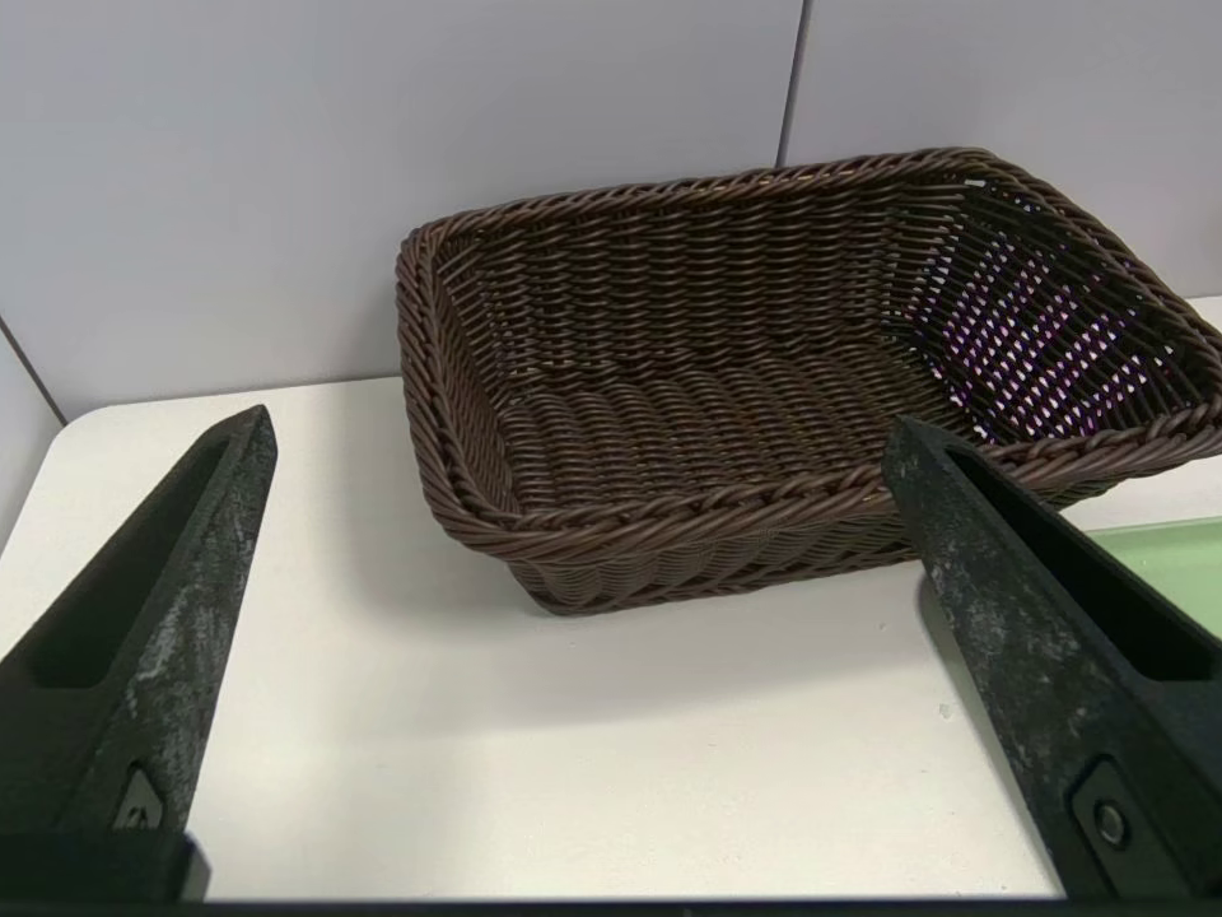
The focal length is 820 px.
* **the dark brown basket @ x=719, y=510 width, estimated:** 19 cm
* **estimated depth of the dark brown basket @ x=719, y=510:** 26 cm
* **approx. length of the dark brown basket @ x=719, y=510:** 30 cm
